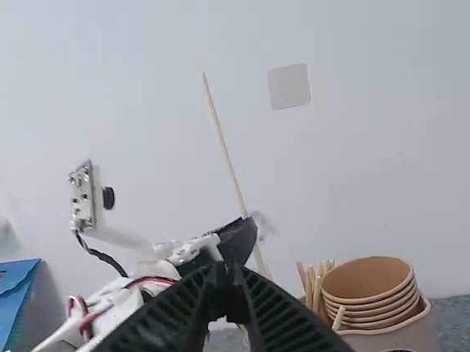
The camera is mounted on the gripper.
(1) What would you say the width of the small square plate is in m?
Solution: 0.056 m
(2) Estimate the camera's range to the small square plate. Report lengths in m.
Solution: 0.509 m
